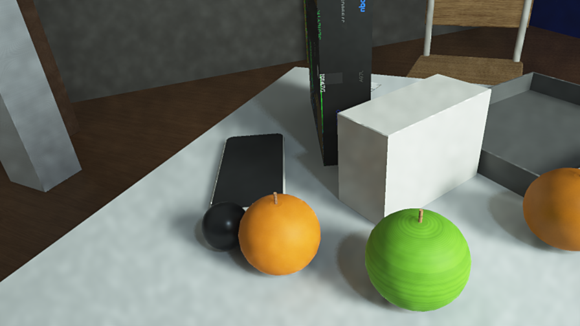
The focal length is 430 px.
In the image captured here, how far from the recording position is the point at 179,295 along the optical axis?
343 millimetres

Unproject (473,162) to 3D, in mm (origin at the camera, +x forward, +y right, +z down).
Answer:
(440, 188, 0)

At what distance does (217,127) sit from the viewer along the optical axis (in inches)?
23.72

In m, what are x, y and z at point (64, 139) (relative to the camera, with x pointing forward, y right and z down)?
(2.142, -1.126, -0.118)

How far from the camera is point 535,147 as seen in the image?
48.7cm

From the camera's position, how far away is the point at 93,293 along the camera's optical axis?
13.87 inches

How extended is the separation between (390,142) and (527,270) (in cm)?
14.7

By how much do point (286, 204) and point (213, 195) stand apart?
0.444ft

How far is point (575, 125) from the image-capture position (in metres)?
0.52

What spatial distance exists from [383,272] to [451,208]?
15.5cm

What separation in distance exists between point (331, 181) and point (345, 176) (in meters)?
0.06

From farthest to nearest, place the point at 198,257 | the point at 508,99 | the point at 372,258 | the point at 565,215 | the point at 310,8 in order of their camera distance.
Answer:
the point at 508,99 → the point at 310,8 → the point at 198,257 → the point at 565,215 → the point at 372,258

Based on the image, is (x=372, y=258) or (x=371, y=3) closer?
(x=372, y=258)

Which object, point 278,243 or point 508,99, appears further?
point 508,99

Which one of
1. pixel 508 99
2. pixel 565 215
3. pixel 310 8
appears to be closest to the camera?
pixel 565 215

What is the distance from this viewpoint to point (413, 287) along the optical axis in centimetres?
27.9

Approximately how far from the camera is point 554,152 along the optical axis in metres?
0.48

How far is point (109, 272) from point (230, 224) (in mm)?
116

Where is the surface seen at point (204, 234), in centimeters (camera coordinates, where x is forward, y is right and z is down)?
(36.7, -7.3, 6.1)

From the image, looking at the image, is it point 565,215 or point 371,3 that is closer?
point 565,215

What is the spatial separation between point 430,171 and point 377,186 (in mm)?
60

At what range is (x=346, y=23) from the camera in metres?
0.41

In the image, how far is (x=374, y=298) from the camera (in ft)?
1.07
